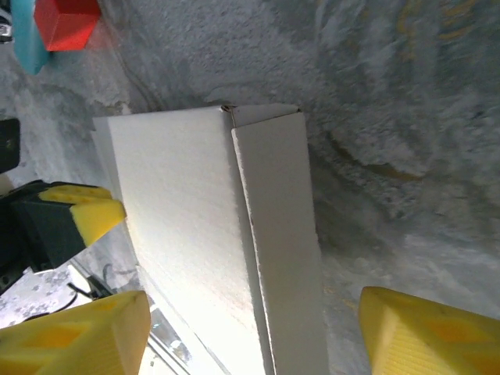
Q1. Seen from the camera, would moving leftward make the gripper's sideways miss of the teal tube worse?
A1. No

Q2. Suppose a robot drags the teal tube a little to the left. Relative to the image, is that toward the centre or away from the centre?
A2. Away from the centre

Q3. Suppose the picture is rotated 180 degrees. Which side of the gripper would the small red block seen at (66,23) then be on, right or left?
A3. Right

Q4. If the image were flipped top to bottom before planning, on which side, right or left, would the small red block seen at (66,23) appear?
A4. Left

